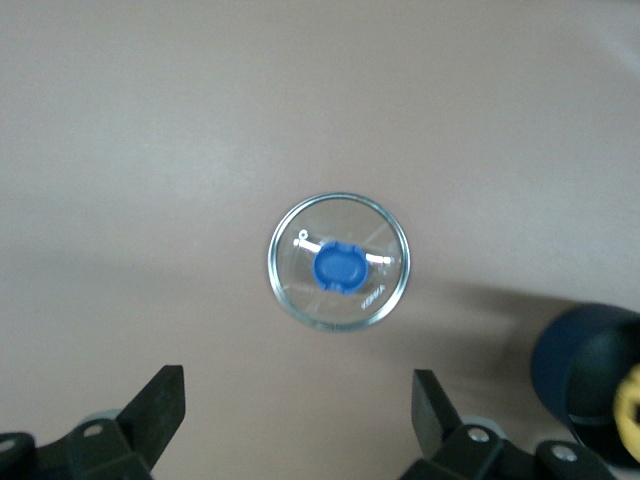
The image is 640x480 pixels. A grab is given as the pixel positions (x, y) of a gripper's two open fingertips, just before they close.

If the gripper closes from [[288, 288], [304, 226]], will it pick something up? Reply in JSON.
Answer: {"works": false, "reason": "misses"}

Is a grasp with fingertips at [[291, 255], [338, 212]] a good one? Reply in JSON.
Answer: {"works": false, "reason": "misses"}

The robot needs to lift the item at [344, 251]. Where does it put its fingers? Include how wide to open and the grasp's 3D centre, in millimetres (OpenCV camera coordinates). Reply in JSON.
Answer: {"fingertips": [[304, 268], [373, 261]], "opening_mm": 81, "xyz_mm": [18, 25, 456]}

